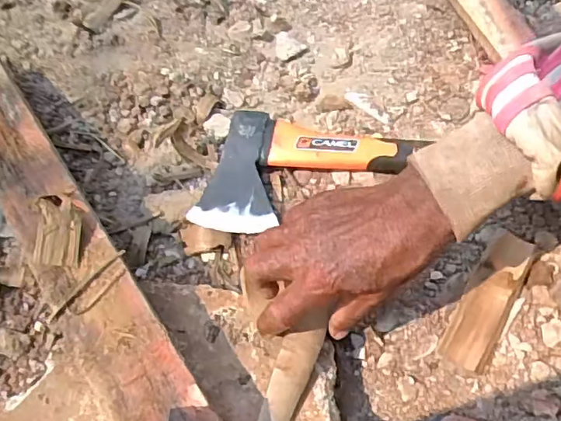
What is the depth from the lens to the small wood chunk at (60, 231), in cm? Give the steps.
Edge pixels: (60, 195), (55, 266)
Physical span across the view ≈ 5.7 cm
Apparent span = √((60 - 55)² + (266 - 195)²) = 71 px
Focal length ≈ 550 px
Distance from the camera = focal length × physical span / apparent span = 550 × 5.7 / 71 = 44.2 cm
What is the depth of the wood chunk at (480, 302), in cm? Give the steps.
Edge pixels: (517, 237), (455, 370)
Physical span across the view ≈ 13.4 cm
Apparent span = √((517 - 455)² + (370 - 237)²) = 147 px
Distance from the camera = focal length × physical span / apparent span = 550 × 13.4 / 147 = 50.1 cm
